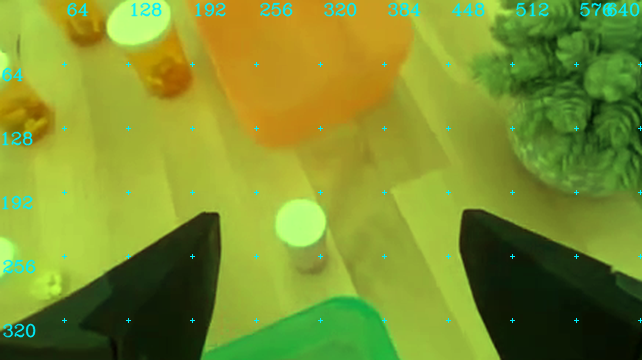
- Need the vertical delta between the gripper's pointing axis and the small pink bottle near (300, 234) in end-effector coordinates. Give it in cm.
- Down: 7 cm.
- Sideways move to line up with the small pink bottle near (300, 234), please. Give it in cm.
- Left: 1 cm.
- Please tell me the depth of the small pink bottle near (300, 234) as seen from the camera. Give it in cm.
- About 25 cm.
